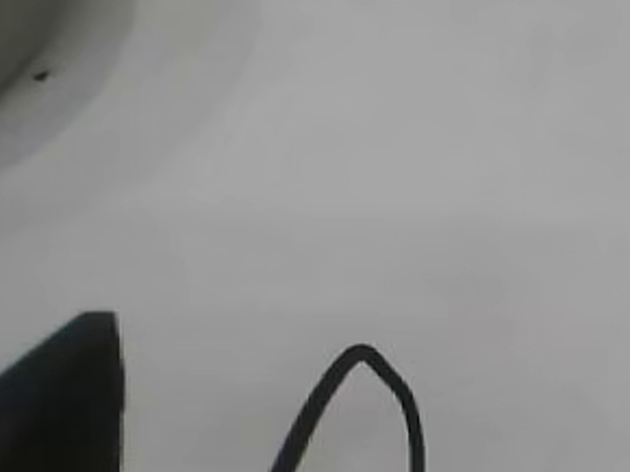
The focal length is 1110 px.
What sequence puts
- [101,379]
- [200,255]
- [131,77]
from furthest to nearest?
[131,77] > [200,255] > [101,379]

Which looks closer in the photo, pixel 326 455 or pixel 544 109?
pixel 326 455

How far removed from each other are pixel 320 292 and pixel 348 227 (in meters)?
0.029

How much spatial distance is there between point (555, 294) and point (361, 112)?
0.110 meters

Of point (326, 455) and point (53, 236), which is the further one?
point (53, 236)

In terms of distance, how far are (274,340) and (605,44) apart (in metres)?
0.182

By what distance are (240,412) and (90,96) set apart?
15.7 cm

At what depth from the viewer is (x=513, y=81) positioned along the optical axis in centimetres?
43.2

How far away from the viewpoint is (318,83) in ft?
1.454

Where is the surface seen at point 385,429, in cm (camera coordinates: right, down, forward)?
(2.2, 5.9, 35.1)

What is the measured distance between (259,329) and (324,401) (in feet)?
0.130

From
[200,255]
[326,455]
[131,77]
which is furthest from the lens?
[131,77]

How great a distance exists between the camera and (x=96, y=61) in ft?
1.522

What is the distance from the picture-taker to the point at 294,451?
0.346m

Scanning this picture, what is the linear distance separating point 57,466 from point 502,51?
1.191 feet

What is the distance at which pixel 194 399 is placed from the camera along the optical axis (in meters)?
0.366

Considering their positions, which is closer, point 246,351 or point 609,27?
point 246,351

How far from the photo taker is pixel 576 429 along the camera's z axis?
34.3cm

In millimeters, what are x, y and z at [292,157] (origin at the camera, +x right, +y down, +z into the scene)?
(-9, -29, 422)

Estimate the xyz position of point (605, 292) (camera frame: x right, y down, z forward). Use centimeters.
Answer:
(9.7, 2.0, 37.0)

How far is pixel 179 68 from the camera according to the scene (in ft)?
1.499

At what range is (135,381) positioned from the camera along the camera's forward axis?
37.3 cm

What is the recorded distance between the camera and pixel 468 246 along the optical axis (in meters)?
0.388
